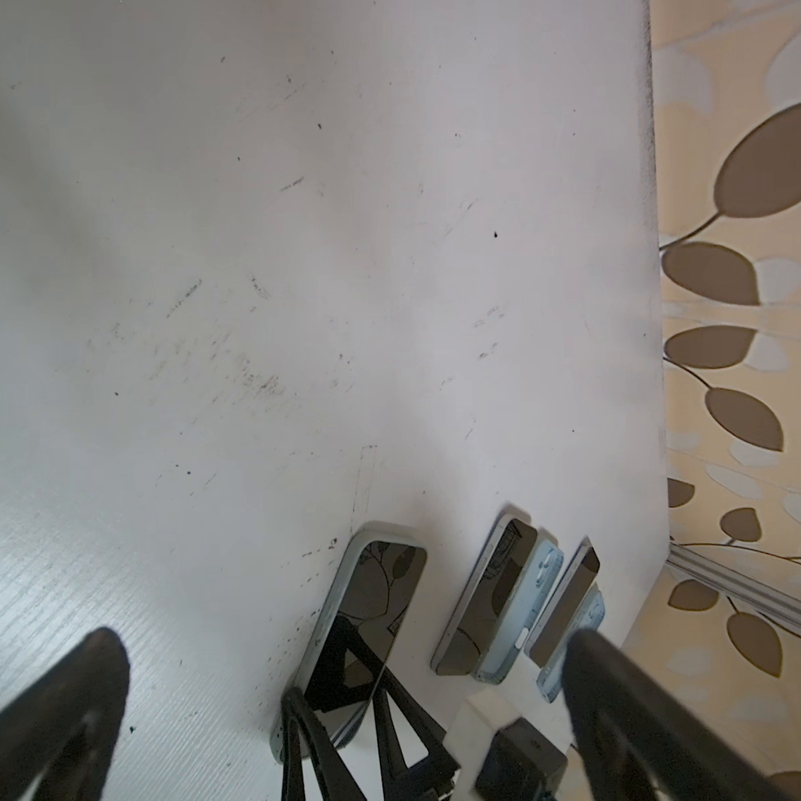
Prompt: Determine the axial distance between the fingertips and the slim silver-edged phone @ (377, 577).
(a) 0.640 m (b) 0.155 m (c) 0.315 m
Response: (b) 0.155 m

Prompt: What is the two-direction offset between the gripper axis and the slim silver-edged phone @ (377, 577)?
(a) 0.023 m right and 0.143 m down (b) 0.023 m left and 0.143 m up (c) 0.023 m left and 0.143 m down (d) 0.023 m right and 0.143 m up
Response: (a) 0.023 m right and 0.143 m down

